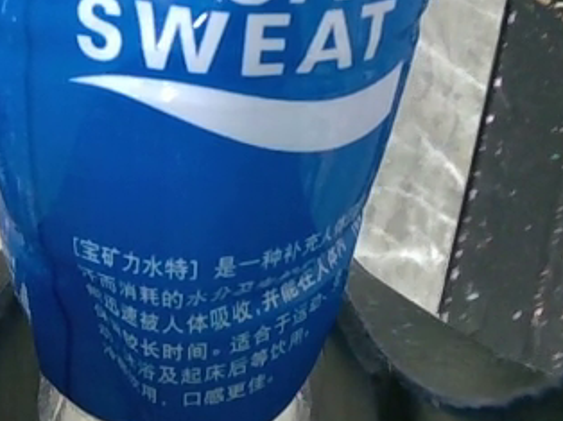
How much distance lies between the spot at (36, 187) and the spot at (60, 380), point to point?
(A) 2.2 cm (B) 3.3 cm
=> B
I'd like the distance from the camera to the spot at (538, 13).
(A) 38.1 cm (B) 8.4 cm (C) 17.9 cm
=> A
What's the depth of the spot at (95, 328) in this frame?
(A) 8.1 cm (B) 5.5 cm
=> A
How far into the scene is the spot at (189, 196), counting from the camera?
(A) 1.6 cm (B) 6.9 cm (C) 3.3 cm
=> B
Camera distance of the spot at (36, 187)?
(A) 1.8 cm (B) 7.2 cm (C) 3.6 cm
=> B
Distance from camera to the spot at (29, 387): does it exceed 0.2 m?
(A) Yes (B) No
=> B
